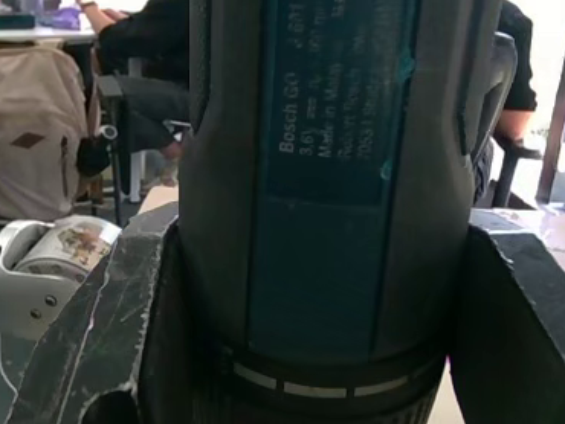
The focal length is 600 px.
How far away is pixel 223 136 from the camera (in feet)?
0.214

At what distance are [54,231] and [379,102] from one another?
0.274 m

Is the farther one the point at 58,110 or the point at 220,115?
the point at 58,110

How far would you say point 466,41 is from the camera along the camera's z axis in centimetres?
6.2

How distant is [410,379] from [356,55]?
0.144 feet

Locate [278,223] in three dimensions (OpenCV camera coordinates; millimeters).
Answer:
(0, 1, 67)

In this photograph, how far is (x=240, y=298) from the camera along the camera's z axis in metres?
0.073

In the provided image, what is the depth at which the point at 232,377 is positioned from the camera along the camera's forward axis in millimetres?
80

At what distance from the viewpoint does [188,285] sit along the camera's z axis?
8.0 centimetres

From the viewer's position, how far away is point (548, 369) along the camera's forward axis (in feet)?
0.205

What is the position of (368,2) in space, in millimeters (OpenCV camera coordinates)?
(9, -21, 58)

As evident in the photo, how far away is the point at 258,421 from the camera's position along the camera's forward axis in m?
0.082

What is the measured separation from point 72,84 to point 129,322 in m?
1.311

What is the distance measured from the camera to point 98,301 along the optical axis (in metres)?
0.068

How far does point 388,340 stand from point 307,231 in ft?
0.063

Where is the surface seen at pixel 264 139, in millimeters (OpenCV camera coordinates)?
(-2, -8, 63)

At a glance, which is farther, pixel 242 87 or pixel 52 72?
pixel 52 72

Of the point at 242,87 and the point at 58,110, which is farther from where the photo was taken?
the point at 58,110

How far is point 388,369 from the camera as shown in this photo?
78 mm

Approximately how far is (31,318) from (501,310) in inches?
10.82

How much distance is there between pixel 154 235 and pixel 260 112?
25 millimetres
